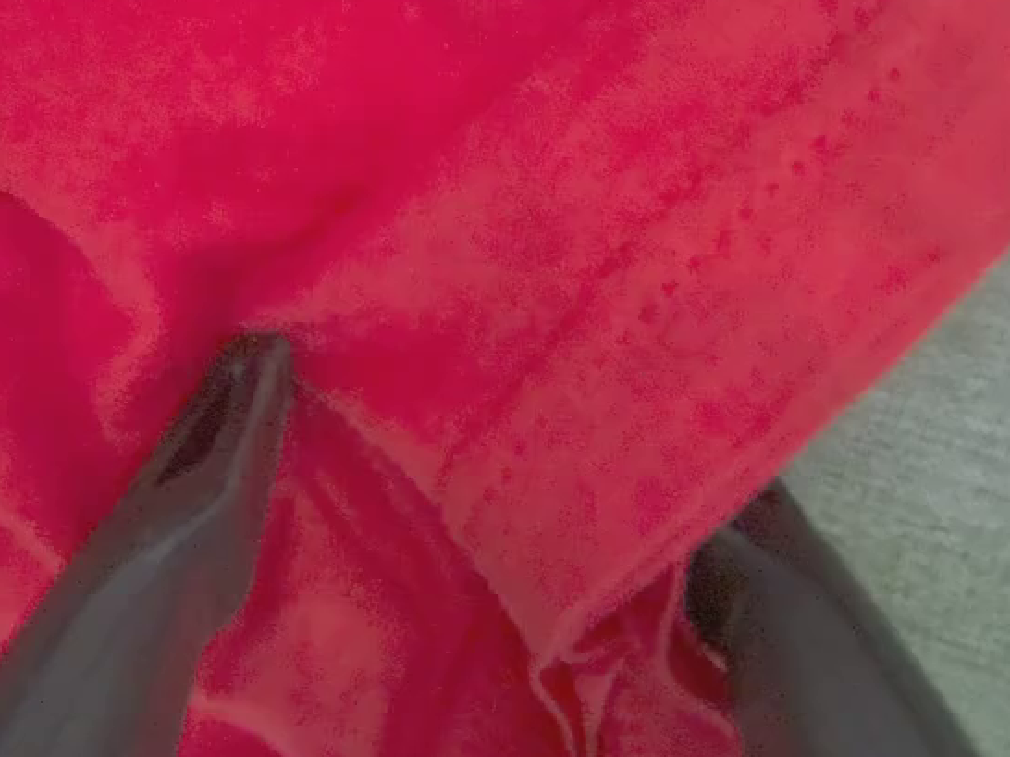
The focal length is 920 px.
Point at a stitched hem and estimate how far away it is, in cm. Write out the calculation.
Position in the image: (812, 174)
Opposite edges: (652, 226), (853, 395)
Size in the image = √((853 − 652)² + (395 − 226)²) = 263 px
Actual size ≈ 2.2 cm
Distance = focal length × actual size ÷ size in the image = 920 × 2.2 ÷ 263 = 7.7 cm
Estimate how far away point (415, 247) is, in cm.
9.1
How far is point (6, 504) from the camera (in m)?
0.107
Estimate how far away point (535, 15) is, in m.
0.087
